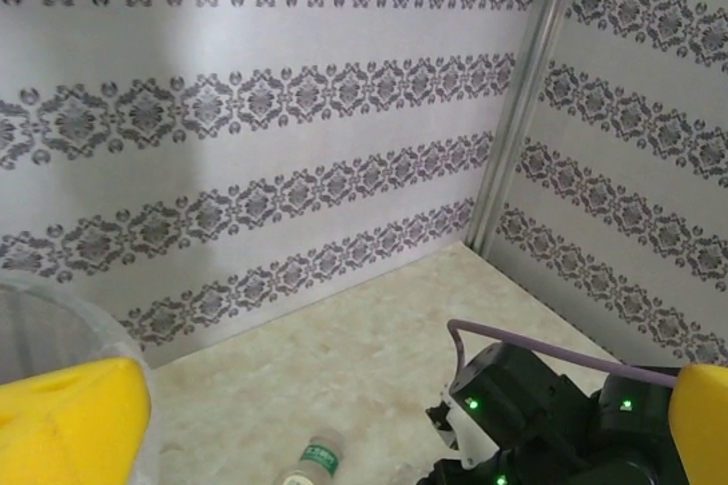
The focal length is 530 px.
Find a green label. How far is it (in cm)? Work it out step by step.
Position in the image: (317, 453)
Endpoints: (305, 449), (337, 465)
Span in the image = √((337 − 305)² + (465 − 449)²) = 36 px
Actual span ≈ 3.9 cm
Depth = focal length × actual span / span in the image = 530 × 3.9 / 36 = 57.4 cm
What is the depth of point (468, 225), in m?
0.997
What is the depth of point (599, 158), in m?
0.806
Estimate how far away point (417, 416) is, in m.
0.662
